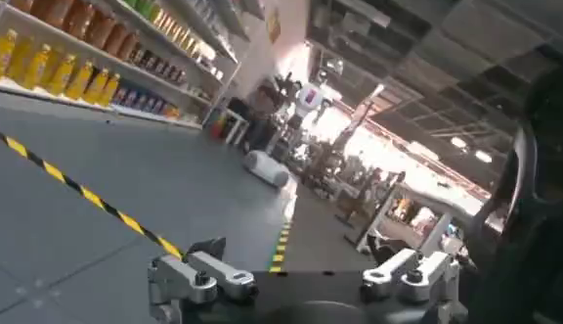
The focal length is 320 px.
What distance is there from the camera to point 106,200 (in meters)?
1.36

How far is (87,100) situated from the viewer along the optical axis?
219.7 centimetres

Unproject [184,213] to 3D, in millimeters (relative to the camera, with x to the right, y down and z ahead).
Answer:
(-518, 276, 1725)

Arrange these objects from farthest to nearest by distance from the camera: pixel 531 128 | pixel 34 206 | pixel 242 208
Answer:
pixel 242 208 > pixel 34 206 > pixel 531 128

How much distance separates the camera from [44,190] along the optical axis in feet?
3.83

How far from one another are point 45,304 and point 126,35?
196.2 centimetres

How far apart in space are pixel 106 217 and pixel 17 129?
72.5cm

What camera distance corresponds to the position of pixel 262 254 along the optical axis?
180.6 cm

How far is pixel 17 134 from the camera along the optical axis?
4.769ft

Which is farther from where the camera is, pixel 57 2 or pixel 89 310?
pixel 57 2

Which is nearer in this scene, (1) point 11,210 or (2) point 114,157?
(1) point 11,210

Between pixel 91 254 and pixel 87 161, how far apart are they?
817mm

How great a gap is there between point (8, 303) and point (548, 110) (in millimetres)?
1246

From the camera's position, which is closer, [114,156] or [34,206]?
[34,206]

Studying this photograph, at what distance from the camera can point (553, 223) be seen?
0.59 metres

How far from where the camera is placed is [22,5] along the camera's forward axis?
4.952ft

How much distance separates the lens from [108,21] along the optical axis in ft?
6.41

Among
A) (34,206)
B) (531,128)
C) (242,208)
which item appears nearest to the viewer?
(531,128)

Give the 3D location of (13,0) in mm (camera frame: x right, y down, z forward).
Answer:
(-1206, -724, 1464)

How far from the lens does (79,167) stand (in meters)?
1.51

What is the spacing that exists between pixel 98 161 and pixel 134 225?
2.077ft

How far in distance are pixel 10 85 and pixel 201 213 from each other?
3.793 ft

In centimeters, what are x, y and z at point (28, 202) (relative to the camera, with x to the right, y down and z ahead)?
(-82.5, 13.1, 105.2)
